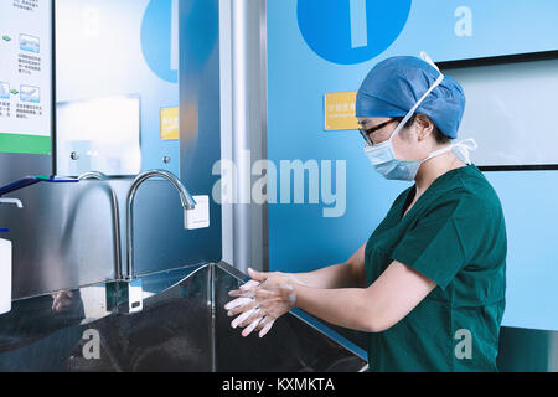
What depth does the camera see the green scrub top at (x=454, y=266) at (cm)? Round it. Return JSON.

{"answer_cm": 122}

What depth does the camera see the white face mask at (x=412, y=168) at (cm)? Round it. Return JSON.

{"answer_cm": 142}

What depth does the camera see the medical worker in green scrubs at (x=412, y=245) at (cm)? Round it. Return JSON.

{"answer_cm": 124}

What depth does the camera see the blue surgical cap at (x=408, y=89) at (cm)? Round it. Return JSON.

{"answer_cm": 135}

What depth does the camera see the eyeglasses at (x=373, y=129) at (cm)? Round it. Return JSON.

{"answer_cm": 142}

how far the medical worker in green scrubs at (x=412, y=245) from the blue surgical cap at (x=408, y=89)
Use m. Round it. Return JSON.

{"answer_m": 0.35}

